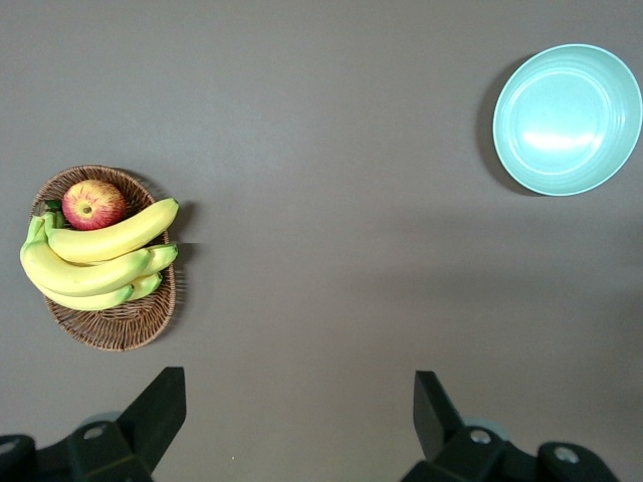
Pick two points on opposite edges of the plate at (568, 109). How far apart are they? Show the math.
Physical span ≈ 19.7 cm
Edge pixels: (568, 44), (568, 195)
Span in the image = 195 − 44 = 151 px
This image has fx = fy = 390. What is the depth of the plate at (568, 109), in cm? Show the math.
Distance = focal length × physical span ÷ span in the image = 390 × 19.7 ÷ 151 = 50.9 cm
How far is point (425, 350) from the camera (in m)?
0.610
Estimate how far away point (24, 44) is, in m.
0.547
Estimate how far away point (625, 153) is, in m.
0.527
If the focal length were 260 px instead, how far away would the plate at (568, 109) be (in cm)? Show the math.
Distance = focal length × physical span ÷ span in the image = 260 × 19.7 ÷ 151 = 33.9 cm
